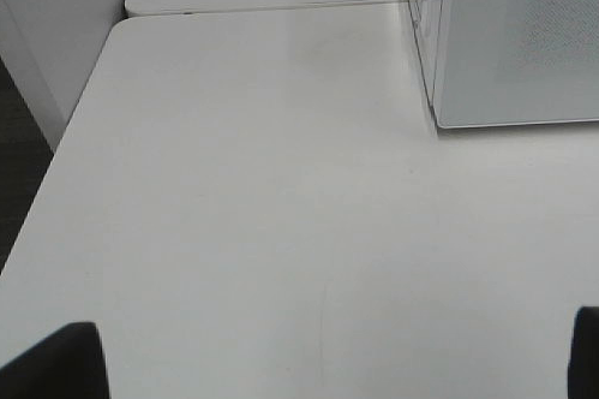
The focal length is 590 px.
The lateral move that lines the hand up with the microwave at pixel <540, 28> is 17.1 cm to the right.
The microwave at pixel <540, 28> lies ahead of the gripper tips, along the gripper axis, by 38.4 cm.
